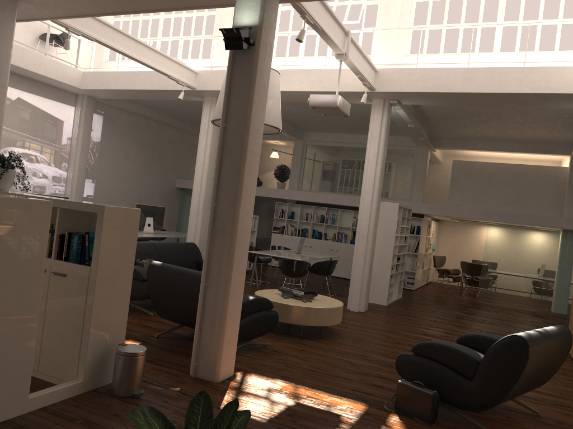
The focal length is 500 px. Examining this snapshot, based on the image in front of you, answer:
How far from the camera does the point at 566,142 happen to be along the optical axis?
15.3 metres

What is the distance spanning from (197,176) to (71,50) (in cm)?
598

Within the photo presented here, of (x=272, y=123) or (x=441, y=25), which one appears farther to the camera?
(x=441, y=25)

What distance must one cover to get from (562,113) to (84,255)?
11.6 metres

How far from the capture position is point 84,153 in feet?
51.4

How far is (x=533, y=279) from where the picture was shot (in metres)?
15.4

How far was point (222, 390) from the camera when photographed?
18.3ft

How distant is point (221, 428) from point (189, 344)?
176 inches

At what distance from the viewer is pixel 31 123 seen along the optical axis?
14217 millimetres

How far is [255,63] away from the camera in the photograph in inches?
227

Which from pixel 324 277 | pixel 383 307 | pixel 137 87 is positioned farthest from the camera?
pixel 324 277

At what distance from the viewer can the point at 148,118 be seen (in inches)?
732

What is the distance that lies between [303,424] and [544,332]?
279 centimetres

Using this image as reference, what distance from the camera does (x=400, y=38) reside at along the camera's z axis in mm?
11871

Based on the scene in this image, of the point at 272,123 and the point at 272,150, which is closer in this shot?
the point at 272,123

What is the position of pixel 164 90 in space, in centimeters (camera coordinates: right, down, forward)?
(-327, -334, 1333)

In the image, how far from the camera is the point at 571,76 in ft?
30.8

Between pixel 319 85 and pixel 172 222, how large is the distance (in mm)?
11229

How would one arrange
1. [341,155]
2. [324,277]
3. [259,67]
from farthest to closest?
1. [341,155]
2. [324,277]
3. [259,67]

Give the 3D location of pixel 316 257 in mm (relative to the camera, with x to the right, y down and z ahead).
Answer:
(854, 1222, 14164)

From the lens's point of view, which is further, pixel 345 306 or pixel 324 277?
pixel 324 277

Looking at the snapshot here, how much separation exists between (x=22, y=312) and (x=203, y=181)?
30.9 feet

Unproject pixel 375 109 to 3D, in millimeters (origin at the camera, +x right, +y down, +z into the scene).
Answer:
(2086, -2465, 11598)
